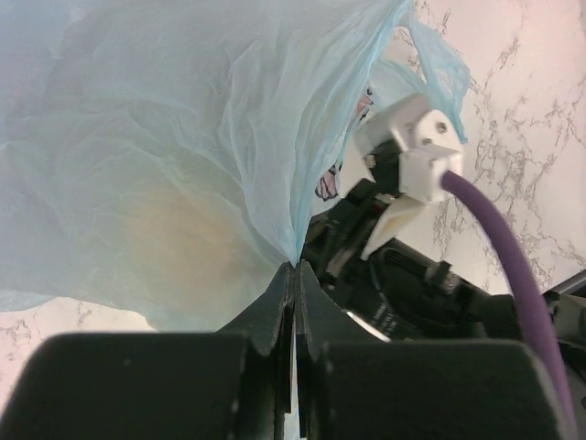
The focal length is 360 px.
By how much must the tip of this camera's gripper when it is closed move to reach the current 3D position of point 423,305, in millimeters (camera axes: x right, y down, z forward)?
(69, 27, 44)

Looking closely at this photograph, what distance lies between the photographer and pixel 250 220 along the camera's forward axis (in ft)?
1.025

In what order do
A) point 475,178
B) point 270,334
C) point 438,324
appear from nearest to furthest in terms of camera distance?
point 270,334 < point 438,324 < point 475,178

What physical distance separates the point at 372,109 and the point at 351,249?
210 mm

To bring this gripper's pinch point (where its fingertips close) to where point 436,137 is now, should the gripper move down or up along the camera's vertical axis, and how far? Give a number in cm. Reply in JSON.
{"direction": "up", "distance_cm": 5.8}

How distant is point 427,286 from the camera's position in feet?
0.637

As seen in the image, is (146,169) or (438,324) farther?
(146,169)

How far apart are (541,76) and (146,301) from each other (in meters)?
0.484

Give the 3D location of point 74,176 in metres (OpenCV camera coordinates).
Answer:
(-0.181, -0.036, 0.288)

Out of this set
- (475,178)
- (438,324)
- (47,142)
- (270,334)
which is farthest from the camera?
(475,178)

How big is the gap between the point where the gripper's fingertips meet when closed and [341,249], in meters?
0.044

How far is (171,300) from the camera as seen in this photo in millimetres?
312

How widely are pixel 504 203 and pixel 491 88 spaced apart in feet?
0.435

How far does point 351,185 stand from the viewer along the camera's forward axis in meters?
0.364

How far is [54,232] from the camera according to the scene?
28.7 centimetres

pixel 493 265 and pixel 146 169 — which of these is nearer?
pixel 146 169

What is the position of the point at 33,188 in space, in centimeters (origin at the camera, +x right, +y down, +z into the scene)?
(-21.1, -2.6, 28.2)

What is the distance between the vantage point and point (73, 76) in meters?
0.285

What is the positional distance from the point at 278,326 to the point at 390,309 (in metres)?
0.129

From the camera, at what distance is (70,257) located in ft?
0.954

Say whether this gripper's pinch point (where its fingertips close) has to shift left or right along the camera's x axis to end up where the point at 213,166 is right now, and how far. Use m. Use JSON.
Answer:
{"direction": "left", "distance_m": 0.071}

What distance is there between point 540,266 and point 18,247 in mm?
554

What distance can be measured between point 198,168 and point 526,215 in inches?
15.18

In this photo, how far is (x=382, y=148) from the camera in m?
0.159

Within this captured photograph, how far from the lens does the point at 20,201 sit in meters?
0.279

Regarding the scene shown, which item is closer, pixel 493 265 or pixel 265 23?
pixel 265 23

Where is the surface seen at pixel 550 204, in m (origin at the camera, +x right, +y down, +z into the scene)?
(0.312, -0.021, 0.439)
